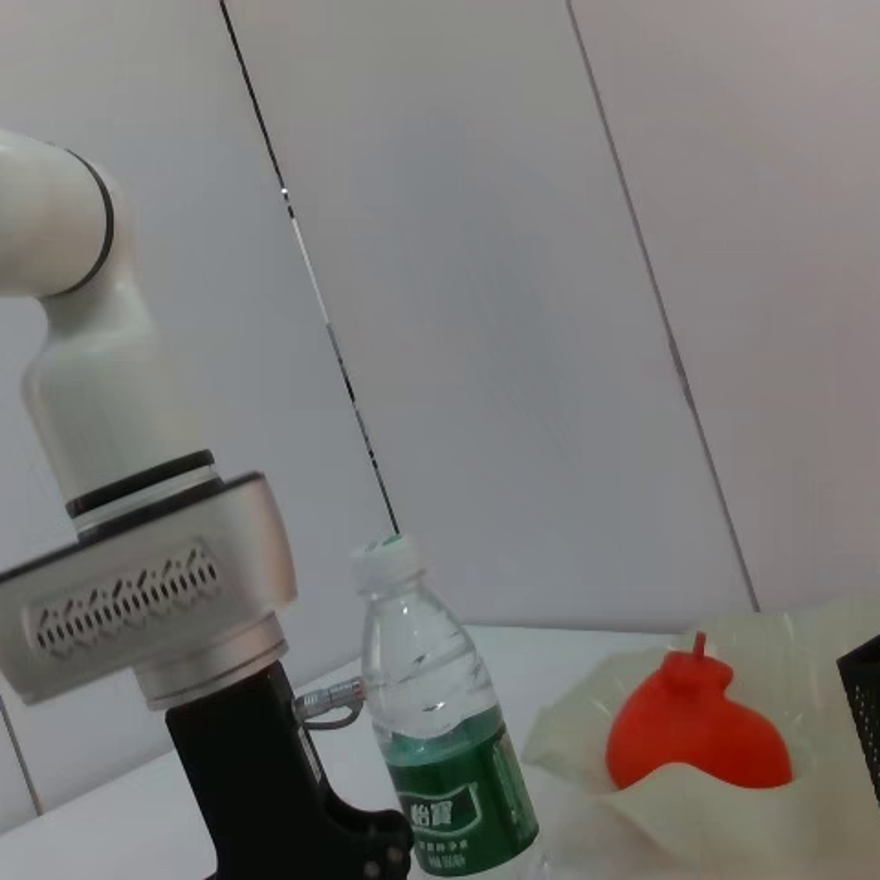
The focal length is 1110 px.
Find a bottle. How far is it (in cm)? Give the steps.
Pixel: (444, 734)
Endpoints: (373, 726), (491, 687)
Size in the image = sqrt((491 - 373)^2 + (726 - 687)^2) = 124 px
Actual size ≈ 5.8 cm
Distance from the camera = focal length * actual size / size in the image = 1110 * 5.8 / 124 = 51.9 cm
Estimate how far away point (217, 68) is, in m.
1.042
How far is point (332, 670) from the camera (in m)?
1.058
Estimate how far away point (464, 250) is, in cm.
89.6
